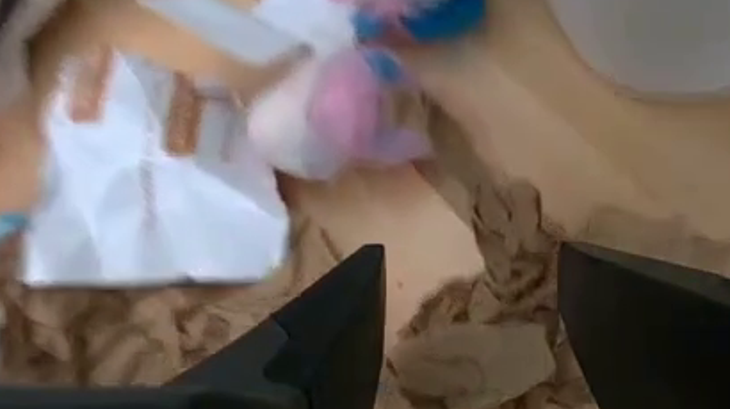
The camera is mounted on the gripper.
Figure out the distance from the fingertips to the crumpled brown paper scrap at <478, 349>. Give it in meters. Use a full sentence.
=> From the end effector fingertips to the crumpled brown paper scrap at <478, 349> it is 0.05 m.
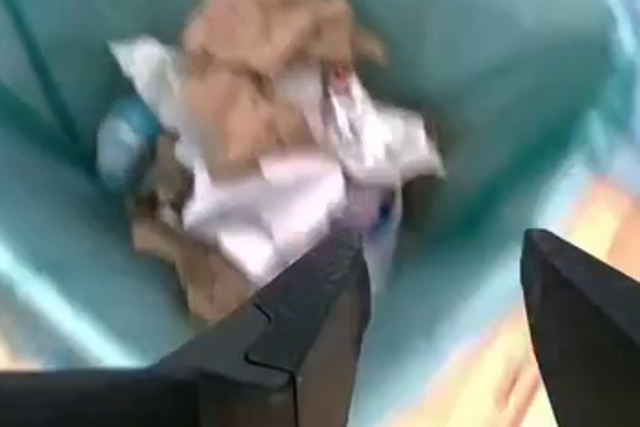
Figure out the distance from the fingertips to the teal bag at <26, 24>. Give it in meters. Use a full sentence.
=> From the end effector fingertips to the teal bag at <26, 24> it is 0.23 m.
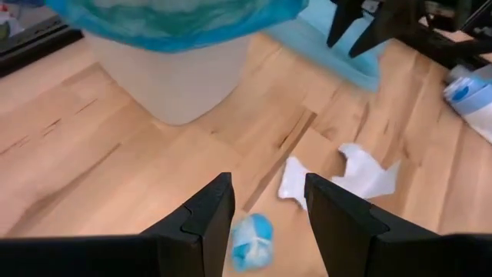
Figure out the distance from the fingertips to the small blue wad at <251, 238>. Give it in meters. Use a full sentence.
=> From the end effector fingertips to the small blue wad at <251, 238> it is 0.17 m.
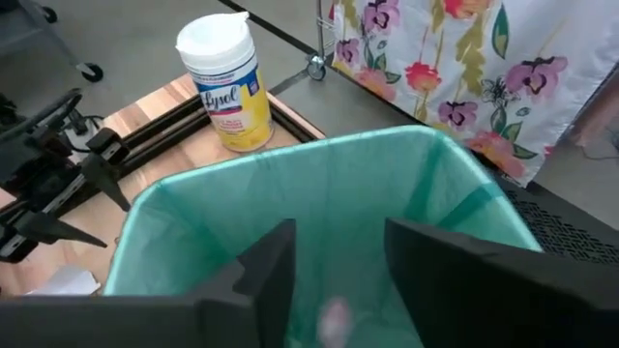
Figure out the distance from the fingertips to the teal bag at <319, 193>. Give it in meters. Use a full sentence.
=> From the end effector fingertips to the teal bag at <319, 193> it is 0.13 m.
